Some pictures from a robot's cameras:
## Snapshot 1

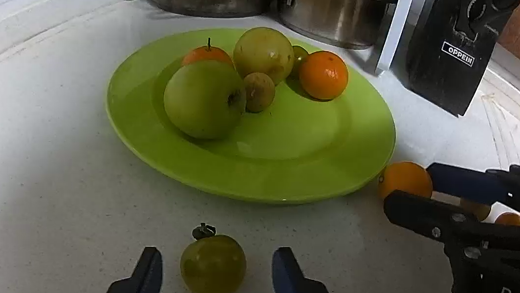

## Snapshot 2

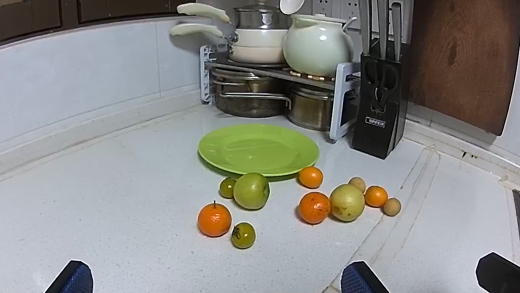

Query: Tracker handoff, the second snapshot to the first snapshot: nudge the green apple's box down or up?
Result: Up
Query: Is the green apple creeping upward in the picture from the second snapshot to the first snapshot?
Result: Yes
